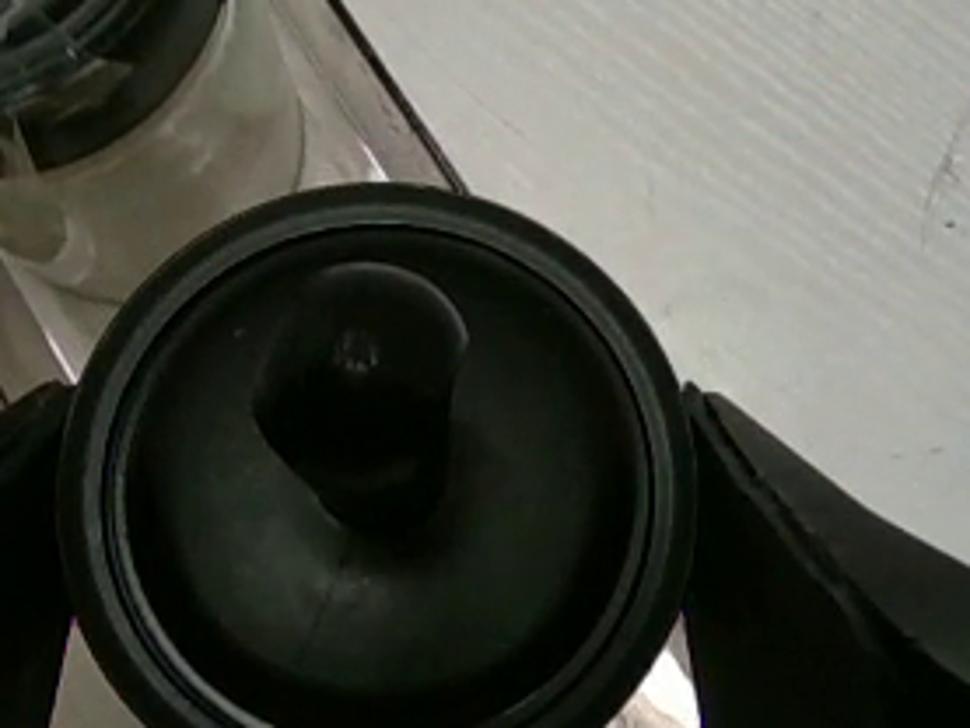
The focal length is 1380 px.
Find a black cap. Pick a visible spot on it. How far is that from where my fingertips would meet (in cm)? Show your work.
Where the fingertips would meet: pixel (384, 426), depth ≈ 14.9 cm
Black cap: pixel (376, 495), depth ≈ 10.3 cm
Forward = object depth - fingertip depth = 10.3 - 14.9 = -4.6 cm
Right of the fingertips ≈ 0.1 cm
Down from the fingertips ≈ 0.0 cm
Total distance = sqrt(forward^2 + right^2 + down^2) = sqrt((-4.6)^2 + 0.1^2 + 0.0^2) = 4.6 cm
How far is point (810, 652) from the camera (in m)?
0.095
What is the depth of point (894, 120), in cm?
27.5
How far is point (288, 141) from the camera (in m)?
0.258
